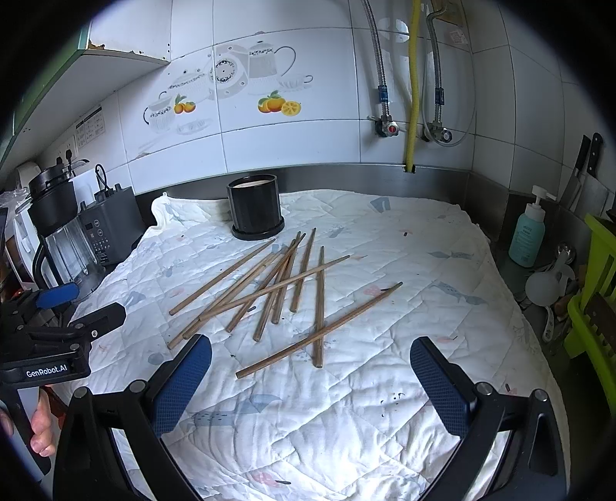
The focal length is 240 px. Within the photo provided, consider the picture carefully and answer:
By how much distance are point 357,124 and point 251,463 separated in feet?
2.038

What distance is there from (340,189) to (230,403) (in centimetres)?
49.3

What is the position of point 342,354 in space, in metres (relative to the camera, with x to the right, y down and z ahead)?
(0.034, 0.092, 0.233)

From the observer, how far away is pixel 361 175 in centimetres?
51.9

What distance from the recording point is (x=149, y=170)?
0.528 metres

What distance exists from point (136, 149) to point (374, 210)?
0.686 metres

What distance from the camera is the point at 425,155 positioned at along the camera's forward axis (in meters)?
0.500

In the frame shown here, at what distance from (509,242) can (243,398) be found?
1.923ft

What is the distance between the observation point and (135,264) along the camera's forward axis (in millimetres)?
421

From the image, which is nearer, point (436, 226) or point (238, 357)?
point (238, 357)

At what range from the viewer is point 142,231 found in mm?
533

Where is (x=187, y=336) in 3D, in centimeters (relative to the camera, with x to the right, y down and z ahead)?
(-15.2, 8.7, 25.8)

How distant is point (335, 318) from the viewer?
27.8 cm

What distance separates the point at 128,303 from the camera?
31.4 centimetres

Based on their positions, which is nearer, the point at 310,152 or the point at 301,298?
the point at 301,298

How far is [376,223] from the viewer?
0.485 m

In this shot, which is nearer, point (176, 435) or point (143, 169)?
point (176, 435)
